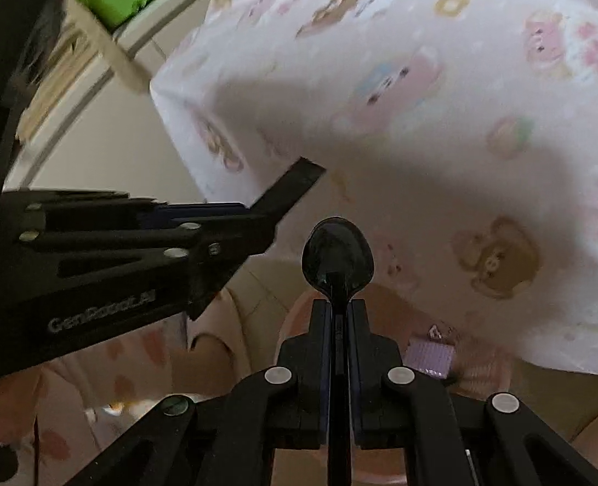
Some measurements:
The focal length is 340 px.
The depth of the spot at pixel x=120, y=152 is 0.513 m.
Comparing how far the spot at pixel x=574, y=215 and the spot at pixel x=408, y=79 are from the camera, the nearer is the spot at pixel x=574, y=215.
The Euclidean distance from the spot at pixel x=120, y=152 to the spot at pixel x=384, y=361 measures 0.573 m.
The camera is separated from the spot at pixel x=384, y=361 by 0.085 m.
Between the spot at pixel x=418, y=295 and the spot at pixel x=325, y=435, the object deeper in the scene is the spot at pixel x=418, y=295.
